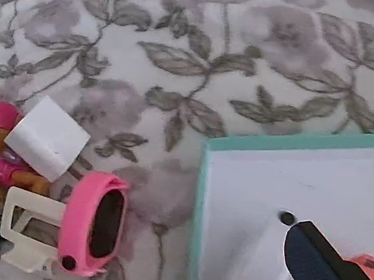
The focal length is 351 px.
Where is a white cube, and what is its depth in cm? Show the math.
Pixel: (49, 145)
Opposite edges: (23, 116), (73, 163)
Apparent size = √((73 - 23)² + (163 - 116)²) = 69 px
True size ≈ 4.2 cm
Depth = focal length · true size / apparent size = 351 · 4.2 / 69 = 21.4 cm
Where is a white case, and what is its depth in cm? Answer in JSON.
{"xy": [256, 265], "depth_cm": 14.1}
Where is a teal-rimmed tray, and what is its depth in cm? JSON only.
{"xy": [196, 265], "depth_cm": 16.6}
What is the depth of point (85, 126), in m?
0.253
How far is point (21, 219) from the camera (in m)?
0.221
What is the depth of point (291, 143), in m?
0.190
